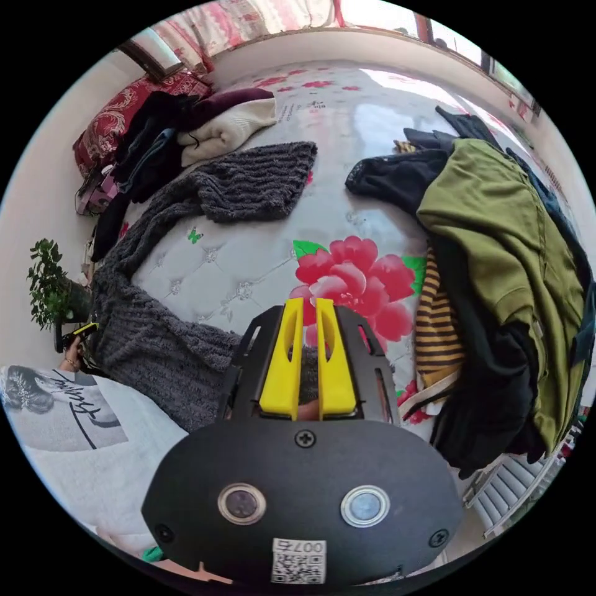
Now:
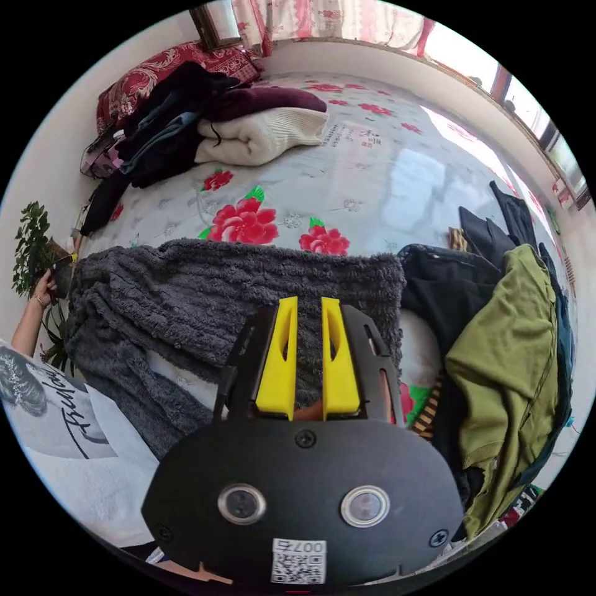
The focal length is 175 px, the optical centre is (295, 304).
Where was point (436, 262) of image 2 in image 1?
[388, 163]
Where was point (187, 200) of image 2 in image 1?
hidden
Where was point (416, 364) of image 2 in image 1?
[400, 239]
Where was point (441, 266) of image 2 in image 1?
[393, 165]
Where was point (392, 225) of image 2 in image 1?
[344, 152]
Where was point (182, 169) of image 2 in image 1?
[174, 176]
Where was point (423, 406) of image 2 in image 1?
[425, 277]
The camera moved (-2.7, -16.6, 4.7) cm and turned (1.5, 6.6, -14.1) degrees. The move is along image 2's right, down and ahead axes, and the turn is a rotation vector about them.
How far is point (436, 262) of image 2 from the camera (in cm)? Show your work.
Match in image 1: (388, 163)
Lens distortion: too large to triangulate
Estimated depth ~ 25.6 cm
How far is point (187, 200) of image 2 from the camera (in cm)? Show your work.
Match in image 1: hidden, so can't triangulate
Estimated depth ~ 37.2 cm
